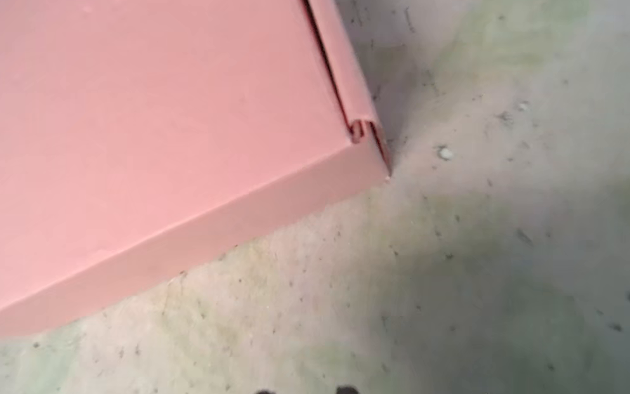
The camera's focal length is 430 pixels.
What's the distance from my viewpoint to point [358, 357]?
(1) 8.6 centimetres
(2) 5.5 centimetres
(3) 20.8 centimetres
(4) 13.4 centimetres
4
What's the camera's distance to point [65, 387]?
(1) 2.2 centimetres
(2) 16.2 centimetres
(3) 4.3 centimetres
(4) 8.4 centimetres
2
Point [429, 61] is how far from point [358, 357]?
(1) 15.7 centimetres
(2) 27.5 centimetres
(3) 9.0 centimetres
3
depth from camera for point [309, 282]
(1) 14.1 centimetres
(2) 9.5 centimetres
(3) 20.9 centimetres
1
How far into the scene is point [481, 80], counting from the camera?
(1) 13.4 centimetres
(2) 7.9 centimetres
1
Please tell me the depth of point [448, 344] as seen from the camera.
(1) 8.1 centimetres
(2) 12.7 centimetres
2
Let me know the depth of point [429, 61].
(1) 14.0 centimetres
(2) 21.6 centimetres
1
